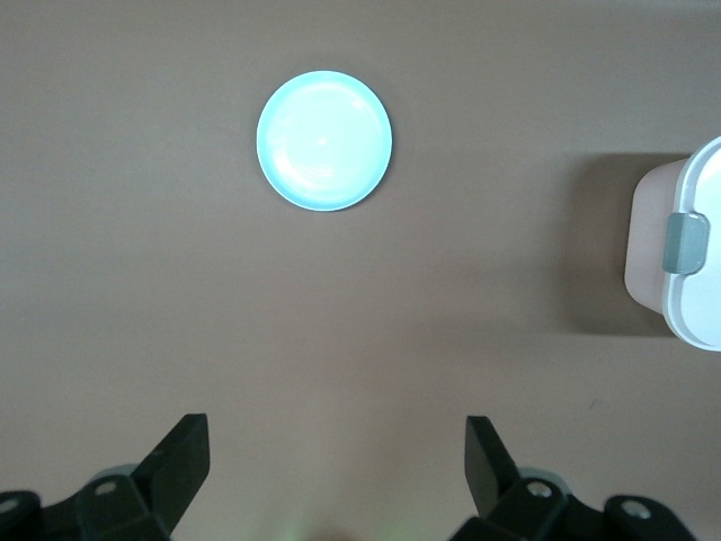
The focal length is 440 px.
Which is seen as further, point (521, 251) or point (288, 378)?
point (288, 378)

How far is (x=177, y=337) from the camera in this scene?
66.1 centimetres

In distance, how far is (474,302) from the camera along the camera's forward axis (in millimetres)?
636

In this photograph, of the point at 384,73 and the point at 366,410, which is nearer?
the point at 384,73

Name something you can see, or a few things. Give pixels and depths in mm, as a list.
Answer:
- blue plate [325, 141]: 606 mm

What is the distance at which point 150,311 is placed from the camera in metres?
0.66

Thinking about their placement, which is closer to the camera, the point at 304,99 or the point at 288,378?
the point at 304,99

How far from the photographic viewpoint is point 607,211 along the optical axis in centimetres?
60.9

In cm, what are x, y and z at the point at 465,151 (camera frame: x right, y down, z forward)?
(14.1, -17.2, 60.5)

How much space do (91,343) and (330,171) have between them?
0.45 metres

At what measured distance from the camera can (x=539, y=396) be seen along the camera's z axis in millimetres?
654

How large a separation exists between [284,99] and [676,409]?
72.9 cm

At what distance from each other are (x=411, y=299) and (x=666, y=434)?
1.444 feet

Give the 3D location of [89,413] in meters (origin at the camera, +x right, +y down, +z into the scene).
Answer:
(-0.435, 0.218, 0.685)

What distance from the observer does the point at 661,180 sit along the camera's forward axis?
20.69 inches

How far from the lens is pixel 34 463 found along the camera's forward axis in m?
0.70

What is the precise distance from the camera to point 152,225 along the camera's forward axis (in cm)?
63.7

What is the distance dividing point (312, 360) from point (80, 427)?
39.3 centimetres
